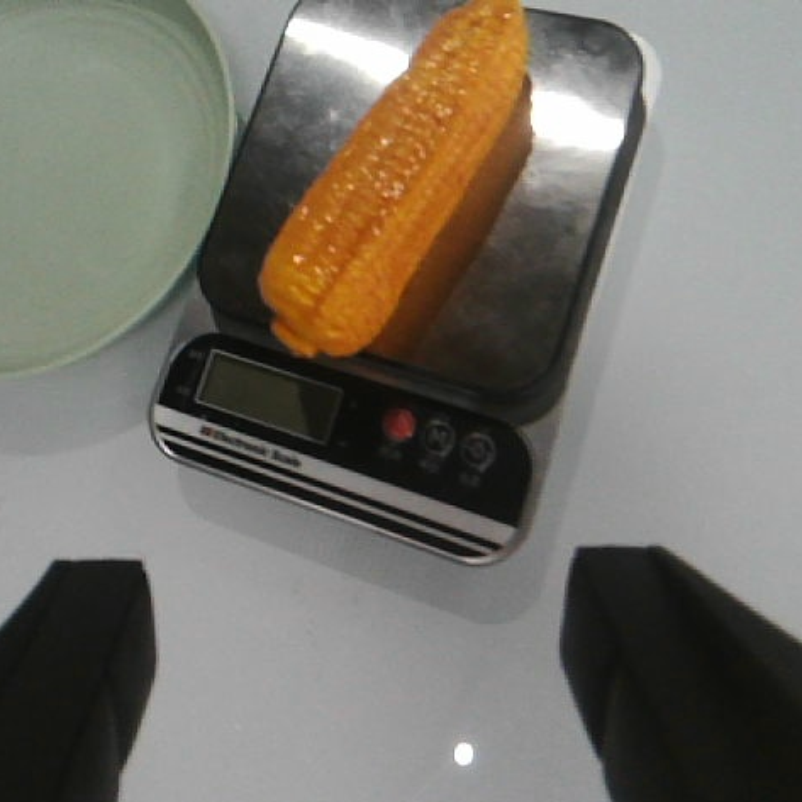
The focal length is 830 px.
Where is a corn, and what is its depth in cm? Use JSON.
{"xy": [341, 261], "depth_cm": 25.8}
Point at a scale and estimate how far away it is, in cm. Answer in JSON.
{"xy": [417, 439], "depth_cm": 29.3}
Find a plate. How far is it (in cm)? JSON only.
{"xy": [26, 156], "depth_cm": 38.0}
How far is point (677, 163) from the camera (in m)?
0.321
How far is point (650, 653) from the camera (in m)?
0.092
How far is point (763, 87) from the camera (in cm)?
32.2
